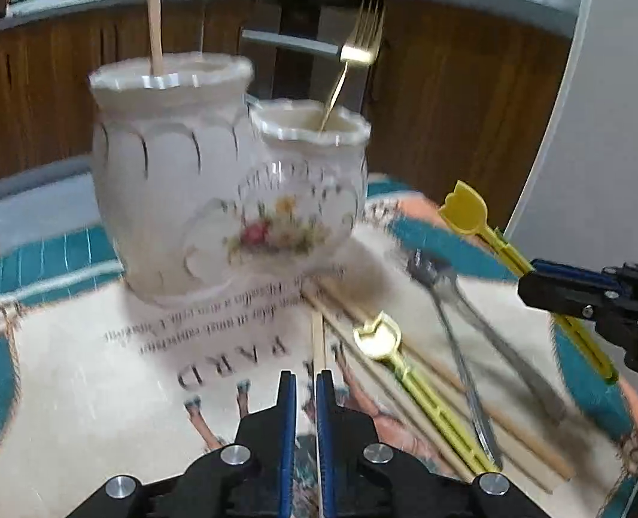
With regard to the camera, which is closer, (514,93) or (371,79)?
(514,93)

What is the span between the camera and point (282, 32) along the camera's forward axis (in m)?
0.88

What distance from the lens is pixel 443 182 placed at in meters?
0.62

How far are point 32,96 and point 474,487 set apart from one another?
1663 mm

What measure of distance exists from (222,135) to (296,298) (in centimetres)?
11.3

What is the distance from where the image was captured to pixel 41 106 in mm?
1071

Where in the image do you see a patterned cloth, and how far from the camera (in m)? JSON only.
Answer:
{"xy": [79, 357], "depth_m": 0.163}

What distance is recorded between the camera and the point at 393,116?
671 millimetres

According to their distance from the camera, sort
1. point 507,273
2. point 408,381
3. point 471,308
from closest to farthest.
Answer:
point 408,381, point 471,308, point 507,273

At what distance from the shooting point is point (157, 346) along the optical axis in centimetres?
18.1

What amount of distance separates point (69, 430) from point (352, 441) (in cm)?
13.8

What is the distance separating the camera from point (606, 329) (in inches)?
4.63

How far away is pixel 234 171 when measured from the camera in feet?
0.57

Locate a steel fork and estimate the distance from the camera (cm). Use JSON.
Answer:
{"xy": [464, 373], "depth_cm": 20.0}

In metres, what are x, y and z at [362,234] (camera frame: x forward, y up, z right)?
(0.306, 0.021, 0.036)

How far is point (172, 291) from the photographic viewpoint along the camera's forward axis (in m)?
0.20

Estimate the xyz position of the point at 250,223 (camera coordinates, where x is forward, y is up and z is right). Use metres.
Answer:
(0.199, 0.020, -0.037)

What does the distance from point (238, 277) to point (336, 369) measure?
8.7cm

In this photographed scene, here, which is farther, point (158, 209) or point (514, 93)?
point (514, 93)

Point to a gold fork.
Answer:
(358, 46)
